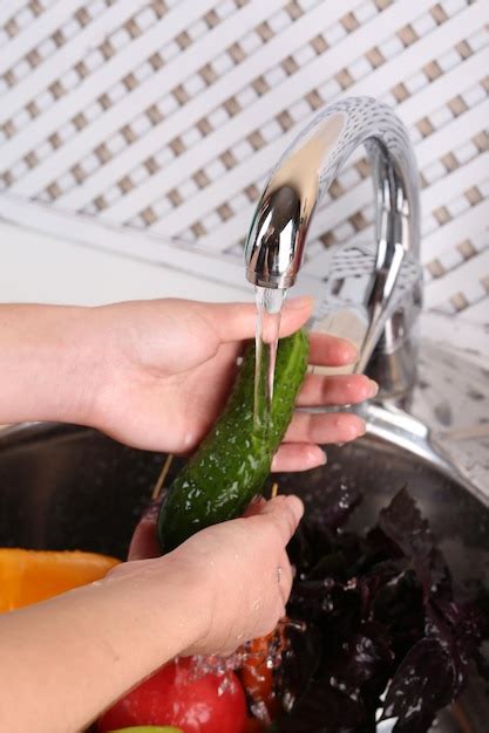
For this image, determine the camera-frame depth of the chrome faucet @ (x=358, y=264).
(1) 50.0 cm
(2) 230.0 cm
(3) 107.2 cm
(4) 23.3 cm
(3)
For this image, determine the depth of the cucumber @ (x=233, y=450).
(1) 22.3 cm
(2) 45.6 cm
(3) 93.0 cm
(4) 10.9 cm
(3)
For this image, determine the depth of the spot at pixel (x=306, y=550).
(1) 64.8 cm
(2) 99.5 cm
(2)
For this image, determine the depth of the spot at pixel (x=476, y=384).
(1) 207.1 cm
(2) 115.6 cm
(2)
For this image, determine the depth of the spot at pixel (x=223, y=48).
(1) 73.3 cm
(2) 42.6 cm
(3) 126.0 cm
(3)
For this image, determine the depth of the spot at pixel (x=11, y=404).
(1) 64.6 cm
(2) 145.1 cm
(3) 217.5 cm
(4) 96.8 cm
(4)
